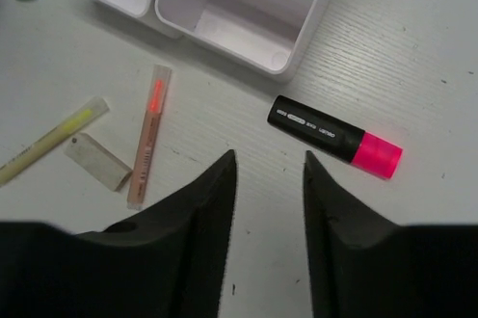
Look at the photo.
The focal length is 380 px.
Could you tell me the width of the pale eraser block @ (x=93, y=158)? roughly 2.2 cm
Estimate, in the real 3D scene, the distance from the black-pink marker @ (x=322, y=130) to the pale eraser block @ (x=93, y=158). The distance is about 18.6 cm.
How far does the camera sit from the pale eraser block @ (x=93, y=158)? Looks like 30.5 cm.
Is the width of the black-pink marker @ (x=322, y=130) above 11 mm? Yes.
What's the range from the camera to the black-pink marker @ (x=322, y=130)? 29.0 cm.
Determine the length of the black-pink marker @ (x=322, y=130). I make the black-pink marker @ (x=322, y=130) about 10.5 cm.
